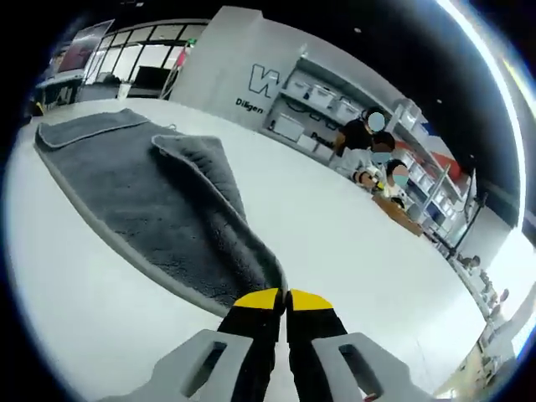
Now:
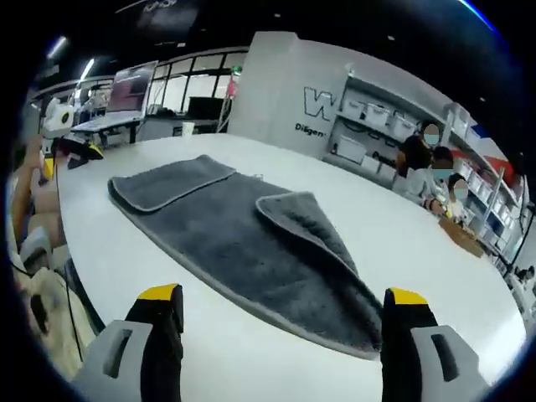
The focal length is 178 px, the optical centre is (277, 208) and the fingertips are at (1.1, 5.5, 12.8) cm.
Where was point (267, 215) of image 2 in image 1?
[158, 147]
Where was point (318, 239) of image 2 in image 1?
[200, 171]
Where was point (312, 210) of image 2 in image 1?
[214, 153]
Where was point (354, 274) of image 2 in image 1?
[237, 215]
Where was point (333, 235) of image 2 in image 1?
[222, 168]
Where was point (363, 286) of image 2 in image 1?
[249, 233]
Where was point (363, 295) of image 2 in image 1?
[247, 244]
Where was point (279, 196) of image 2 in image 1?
[180, 136]
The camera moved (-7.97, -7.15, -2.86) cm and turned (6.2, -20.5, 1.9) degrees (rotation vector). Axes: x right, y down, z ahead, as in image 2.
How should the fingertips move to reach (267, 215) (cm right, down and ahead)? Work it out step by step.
Match in image 1: (158, 147)
Lens distortion: too large to triangulate
Estimated depth: about 31.0 cm
Right of the camera = (x - centre x) * depth / focal length = (267 - 277) * 31.0 / 178 = -1.7 cm
Down from the camera = (y - centre y) * depth / focal length = (215 - 208) * 31.0 / 178 = 1.2 cm
Offset = (right, down, depth) - fingertips = (-1.7, 1.2, 31.0) - (1.1, 5.5, 12.8) = (-2.8, -4.3, 18.2) cm
Between the fingers? no
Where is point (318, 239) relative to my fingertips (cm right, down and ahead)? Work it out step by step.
Match in image 1: (200, 171)
Lens distortion: too large to triangulate
Estimated depth: about 25.7 cm
Right of the camera: about 6.1 cm
Down from the camera: about 4.7 cm
Offset = (right, down, depth) - fingertips = (6.1, 4.7, 25.7) - (1.1, 5.5, 12.8) = (5.0, -0.8, 12.9) cm
Between the fingers? no
